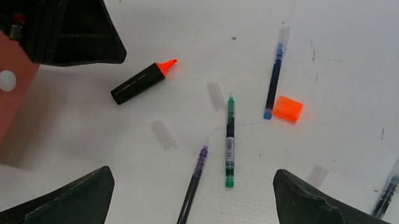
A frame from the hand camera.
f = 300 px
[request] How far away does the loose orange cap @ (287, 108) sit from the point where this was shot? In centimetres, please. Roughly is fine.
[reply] ~36 cm
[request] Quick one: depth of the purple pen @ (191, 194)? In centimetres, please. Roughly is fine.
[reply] ~34 cm
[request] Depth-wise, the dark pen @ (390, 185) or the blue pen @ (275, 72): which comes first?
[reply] the dark pen
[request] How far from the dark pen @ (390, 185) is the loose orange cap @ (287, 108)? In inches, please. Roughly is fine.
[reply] ~5 in
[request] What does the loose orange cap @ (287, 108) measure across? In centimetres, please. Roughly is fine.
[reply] ~3 cm
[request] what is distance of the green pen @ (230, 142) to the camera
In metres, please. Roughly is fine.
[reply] ~0.35 m
